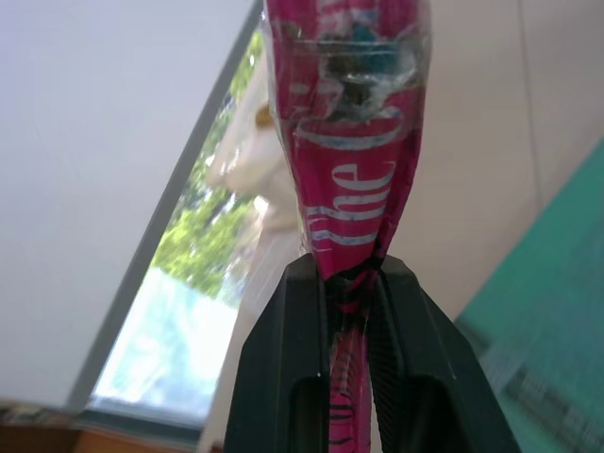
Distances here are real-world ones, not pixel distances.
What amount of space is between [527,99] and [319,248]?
1.080 ft

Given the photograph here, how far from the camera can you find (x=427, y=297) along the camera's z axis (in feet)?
0.238

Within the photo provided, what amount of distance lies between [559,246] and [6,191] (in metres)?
0.650

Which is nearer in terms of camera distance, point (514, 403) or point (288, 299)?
point (288, 299)

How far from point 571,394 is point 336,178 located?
0.706 feet

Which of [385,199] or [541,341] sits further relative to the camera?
[541,341]

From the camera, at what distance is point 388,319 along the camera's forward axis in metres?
0.067

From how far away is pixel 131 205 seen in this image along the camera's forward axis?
0.624 meters

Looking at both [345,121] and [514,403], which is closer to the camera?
[345,121]

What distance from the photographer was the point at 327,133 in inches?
2.38

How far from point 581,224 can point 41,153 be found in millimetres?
635

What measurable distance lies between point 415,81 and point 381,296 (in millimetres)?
39

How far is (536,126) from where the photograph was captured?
0.299 metres

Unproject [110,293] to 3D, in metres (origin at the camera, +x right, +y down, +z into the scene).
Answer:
(-0.329, 0.114, 0.636)

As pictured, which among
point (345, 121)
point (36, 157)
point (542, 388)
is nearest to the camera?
point (345, 121)

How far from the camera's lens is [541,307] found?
0.224 metres

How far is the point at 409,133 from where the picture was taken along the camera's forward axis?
0.062 meters

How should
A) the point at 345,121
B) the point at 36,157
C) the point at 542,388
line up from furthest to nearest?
the point at 36,157
the point at 542,388
the point at 345,121

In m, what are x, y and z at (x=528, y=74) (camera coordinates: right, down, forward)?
(0.201, -0.137, 0.325)

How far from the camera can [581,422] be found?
0.189 m

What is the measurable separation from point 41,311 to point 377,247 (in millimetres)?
616

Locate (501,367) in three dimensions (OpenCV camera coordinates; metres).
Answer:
(0.121, 0.085, 0.224)

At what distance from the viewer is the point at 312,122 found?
61 millimetres
